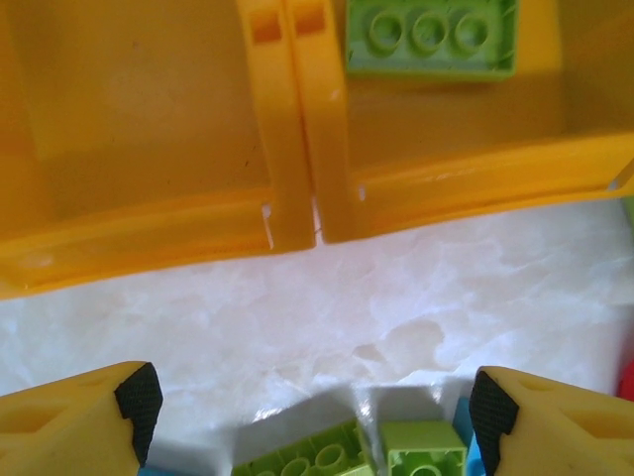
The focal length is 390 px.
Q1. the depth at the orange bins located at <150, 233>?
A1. About 4.9 in

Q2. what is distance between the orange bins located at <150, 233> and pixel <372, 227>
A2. About 2.9 in

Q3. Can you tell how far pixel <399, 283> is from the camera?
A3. About 6.8 in

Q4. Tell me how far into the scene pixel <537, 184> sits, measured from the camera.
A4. About 5.1 in

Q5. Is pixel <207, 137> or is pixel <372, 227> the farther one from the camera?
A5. Pixel <207, 137>

